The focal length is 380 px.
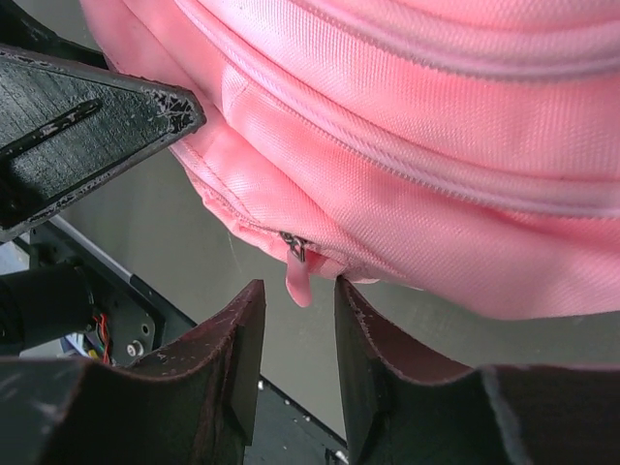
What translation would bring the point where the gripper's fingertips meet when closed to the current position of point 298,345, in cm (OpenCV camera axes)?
(-0.3, 4.6, 8.0)

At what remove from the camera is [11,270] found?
42.3 cm

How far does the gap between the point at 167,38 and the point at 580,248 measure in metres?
0.163

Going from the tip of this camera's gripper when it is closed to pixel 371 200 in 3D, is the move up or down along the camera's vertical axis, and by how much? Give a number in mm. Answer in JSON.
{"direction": "up", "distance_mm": 31}

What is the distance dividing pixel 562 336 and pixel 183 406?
0.524 feet

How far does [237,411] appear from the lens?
0.271ft

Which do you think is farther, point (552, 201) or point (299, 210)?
point (299, 210)

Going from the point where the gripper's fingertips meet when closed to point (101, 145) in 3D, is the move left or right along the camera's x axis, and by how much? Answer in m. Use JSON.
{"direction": "left", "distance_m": 0.072}

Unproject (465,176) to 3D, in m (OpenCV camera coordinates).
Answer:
(0.041, -0.016, 0.100)

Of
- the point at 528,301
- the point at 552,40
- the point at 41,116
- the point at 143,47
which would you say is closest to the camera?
the point at 552,40

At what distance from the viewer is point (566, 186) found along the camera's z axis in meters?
0.090

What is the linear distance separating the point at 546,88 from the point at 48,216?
0.536 ft

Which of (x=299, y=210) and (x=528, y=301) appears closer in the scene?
(x=528, y=301)

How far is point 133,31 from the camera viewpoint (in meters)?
0.158

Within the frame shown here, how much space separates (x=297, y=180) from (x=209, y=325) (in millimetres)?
57

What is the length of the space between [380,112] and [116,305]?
0.294 meters

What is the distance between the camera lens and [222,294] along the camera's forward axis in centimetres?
25.8

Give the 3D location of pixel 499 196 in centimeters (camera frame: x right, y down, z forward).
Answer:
(4.9, -1.0, 9.8)

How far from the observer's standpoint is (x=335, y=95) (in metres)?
0.113

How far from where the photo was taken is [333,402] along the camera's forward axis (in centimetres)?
22.2

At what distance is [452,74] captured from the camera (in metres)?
0.094

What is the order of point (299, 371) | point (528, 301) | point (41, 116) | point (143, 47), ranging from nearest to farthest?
point (528, 301)
point (41, 116)
point (143, 47)
point (299, 371)

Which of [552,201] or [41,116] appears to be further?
[41,116]

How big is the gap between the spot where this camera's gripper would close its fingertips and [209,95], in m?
0.084

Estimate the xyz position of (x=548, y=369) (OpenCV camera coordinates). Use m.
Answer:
(0.022, 0.012, 0.035)

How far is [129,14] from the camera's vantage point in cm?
15.9

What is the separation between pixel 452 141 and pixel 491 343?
4.31 inches
